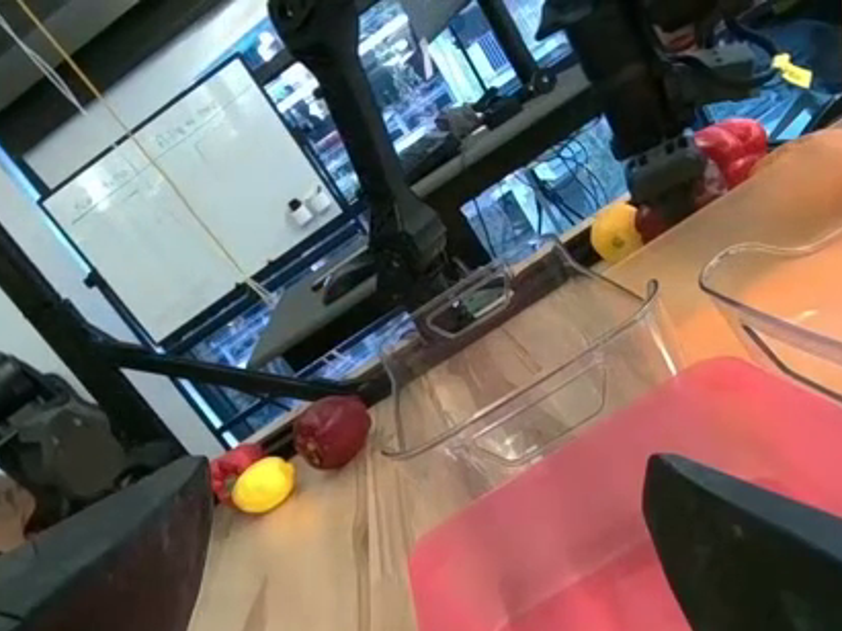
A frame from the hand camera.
<question>How much is the width of the whiteboard? Use m. A rough figure will do. Answer in JSON.</question>
<answer>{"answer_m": 1.1}</answer>
